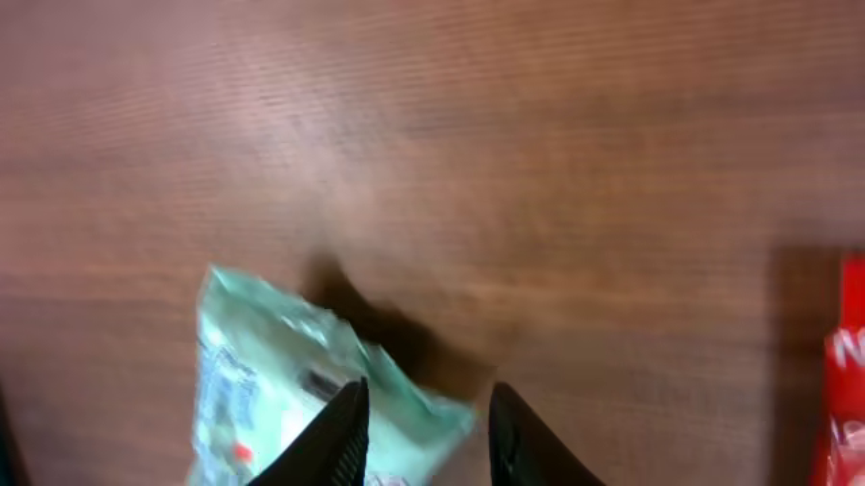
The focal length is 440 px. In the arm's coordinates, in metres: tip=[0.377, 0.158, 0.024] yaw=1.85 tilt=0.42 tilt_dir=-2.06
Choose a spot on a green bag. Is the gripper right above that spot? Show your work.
Green bag: pixel (284, 353)
Where the gripper would land: (464, 346)
Gap right in the picture: about -0.040 m
Gap up in the picture: about 0.004 m
Picture right, in the arm's axes = (cos(yaw), sin(yaw)) = (cos(1.85), sin(1.85)) = (-0.276, 0.961)
Picture up, in the arm's axes = (-sin(yaw), cos(yaw)) = (-0.961, -0.276)
Move = gap right * picture right + gap up * picture up = -0.040 * (-0.276, 0.961) + 0.004 * (-0.961, -0.276) = (0.007, -0.040) m
Target = tip + move = (0.377, 0.158) + (0.007, -0.040) = (0.384, 0.118) m
Distance to move = sqrt(0.007^2 + (-0.040)^2) = 0.041 m
Lined up (within 0.02 m)? 0.041 >= 0.02, so no
